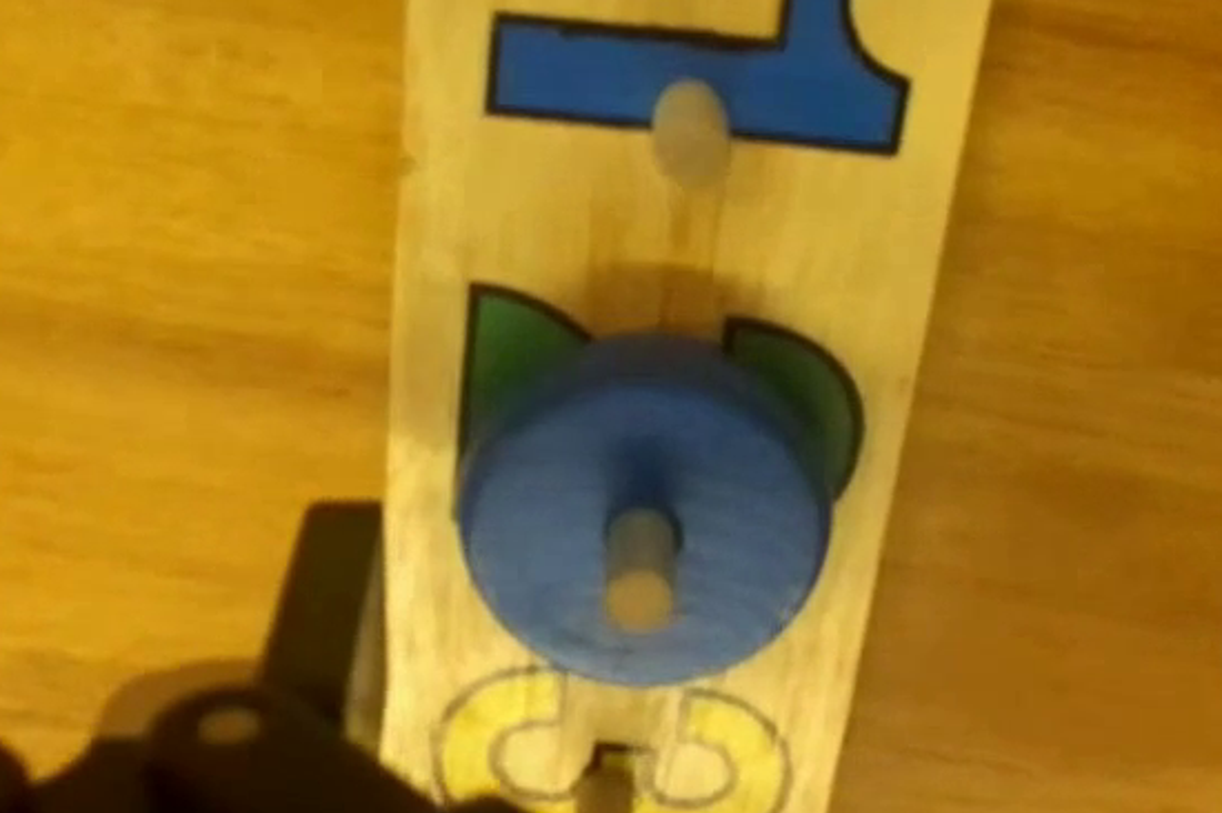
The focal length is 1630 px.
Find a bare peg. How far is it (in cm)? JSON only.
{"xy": [692, 136], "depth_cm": 15.5}
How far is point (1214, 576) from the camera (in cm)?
18.5
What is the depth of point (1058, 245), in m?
0.169
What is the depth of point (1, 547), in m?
0.195
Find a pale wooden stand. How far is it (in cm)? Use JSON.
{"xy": [536, 205], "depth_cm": 16.1}
